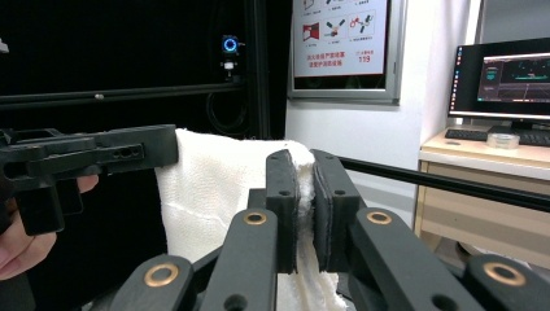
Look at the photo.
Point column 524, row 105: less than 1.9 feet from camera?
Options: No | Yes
No
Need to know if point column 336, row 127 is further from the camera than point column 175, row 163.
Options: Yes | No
Yes
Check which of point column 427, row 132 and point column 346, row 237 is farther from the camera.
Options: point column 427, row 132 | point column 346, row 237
point column 427, row 132
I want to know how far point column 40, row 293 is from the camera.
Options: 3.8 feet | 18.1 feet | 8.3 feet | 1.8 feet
3.8 feet
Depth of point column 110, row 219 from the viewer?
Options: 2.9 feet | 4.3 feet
4.3 feet
